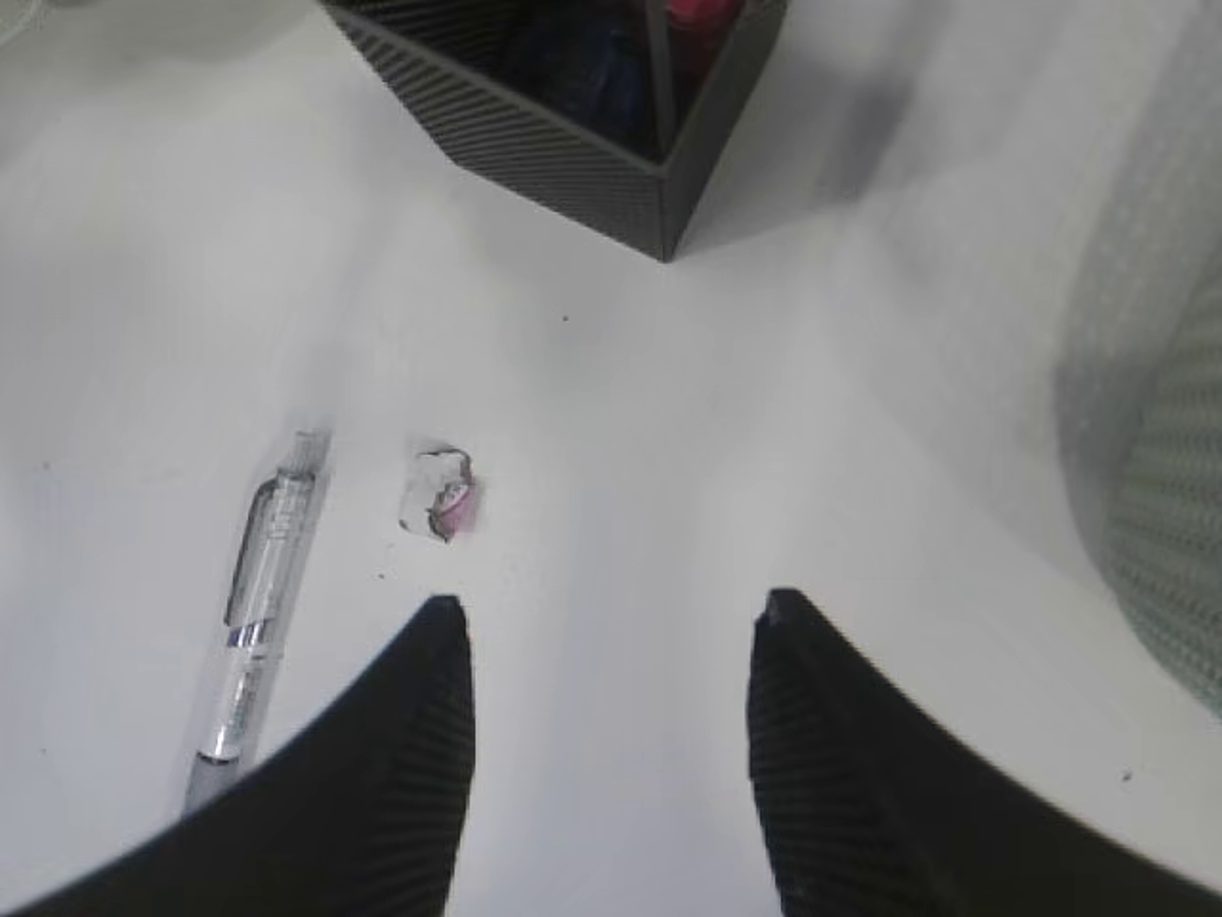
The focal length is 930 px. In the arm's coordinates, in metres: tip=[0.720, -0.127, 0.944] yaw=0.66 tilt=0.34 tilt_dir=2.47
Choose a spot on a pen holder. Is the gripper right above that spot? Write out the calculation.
Pen holder: pixel (631, 199)
Where the gripper would land: (638, 461)
Offset right in the picture ≈ 0.000 m
Offset up in the picture ≈ 0.066 m
Picture right, in the arm's axes = (cos(yaw), sin(yaw)) = (cos(0.66), sin(0.66)) = (0.790, 0.613)
Picture up, in the arm's axes = (-sin(yaw), cos(yaw)) = (-0.613, 0.790)
Move = offset right × picture right + offset up × picture up = 0.000 × (0.790, 0.613) + 0.066 × (-0.613, 0.790) = (-0.040, 0.052) m
Target = tip + move = (0.720, -0.127) + (-0.040, 0.052) = (0.680, -0.075) m
Distance to move = √((-0.040)² + 0.052²) = 0.066 m
Lined up (within 0.02 m)? 0.066 ≥ 0.02, so no
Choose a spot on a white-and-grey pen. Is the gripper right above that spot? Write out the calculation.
White-and-grey pen: pixel (281, 507)
Where the gripper would land: (638, 461)
Offset right in the picture ≈ -0.100 m
Offset up in the picture ≈ -0.012 m
Picture right, in the arm's axes = (cos(yaw), sin(yaw)) = (cos(0.66), sin(0.66)) = (0.790, 0.613)
Picture up, in the arm's axes = (-sin(yaw), cos(yaw)) = (-0.613, 0.790)
Move = offset right × picture right + offset up × picture up = -0.100 × (0.790, 0.613) + (-0.012) × (-0.613, 0.790) = (-0.072, -0.071) m
Target = tip + move = (0.720, -0.127) + (-0.072, -0.071) = (0.648, -0.198) m
Distance to move = √((-0.072)² + (-0.071)²) = 0.101 m
Lined up (within 0.02 m)? 0.101 ≥ 0.02, so no
